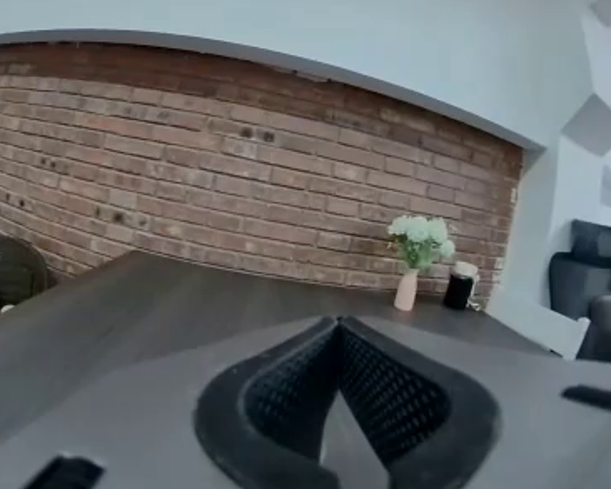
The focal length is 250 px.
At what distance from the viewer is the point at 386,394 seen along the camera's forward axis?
0.083m

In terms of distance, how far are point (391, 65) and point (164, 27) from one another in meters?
0.688

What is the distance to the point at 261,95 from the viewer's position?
704mm

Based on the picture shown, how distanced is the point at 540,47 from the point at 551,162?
0.526 m

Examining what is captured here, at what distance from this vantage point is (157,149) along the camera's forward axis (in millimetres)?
719

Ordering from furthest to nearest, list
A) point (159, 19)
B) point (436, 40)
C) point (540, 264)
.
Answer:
1. point (540, 264)
2. point (436, 40)
3. point (159, 19)

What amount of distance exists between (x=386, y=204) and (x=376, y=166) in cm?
13.6

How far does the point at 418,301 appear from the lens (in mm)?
812

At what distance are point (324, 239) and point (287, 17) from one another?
694 mm

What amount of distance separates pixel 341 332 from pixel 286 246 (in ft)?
2.342

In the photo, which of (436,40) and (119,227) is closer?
(436,40)

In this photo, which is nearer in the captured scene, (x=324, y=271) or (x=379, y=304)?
(x=379, y=304)

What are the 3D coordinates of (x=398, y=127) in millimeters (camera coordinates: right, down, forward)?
(316, -394, 758)

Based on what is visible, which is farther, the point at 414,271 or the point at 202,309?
the point at 414,271

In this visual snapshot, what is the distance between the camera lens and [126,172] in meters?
0.727

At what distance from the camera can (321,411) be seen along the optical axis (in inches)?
4.23

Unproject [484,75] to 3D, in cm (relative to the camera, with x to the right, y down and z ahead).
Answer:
(61.6, -55.7, 60.6)

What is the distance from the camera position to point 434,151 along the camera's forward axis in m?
0.786

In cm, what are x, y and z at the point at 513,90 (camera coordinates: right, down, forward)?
(76.3, -53.2, 62.5)

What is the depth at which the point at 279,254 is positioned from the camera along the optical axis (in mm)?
822

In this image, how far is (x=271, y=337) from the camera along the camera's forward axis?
1.676ft

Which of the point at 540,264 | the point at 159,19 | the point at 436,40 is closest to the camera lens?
the point at 159,19

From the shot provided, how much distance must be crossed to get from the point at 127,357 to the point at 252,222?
0.518 m
